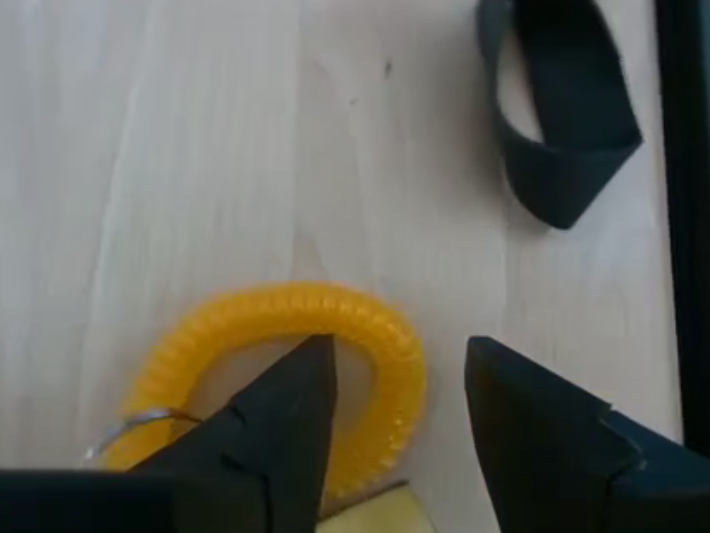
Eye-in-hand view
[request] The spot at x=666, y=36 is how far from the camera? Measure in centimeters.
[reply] Close to 12.7 cm.
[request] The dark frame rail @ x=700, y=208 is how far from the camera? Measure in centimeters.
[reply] Close to 12.2 cm.
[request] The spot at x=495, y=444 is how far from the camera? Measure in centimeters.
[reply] Close to 8.9 cm.
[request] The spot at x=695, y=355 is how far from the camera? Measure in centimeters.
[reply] Close to 11.9 cm.
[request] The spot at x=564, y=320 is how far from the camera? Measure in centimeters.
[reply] Close to 11.0 cm.
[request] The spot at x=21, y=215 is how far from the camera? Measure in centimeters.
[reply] Close to 8.7 cm.
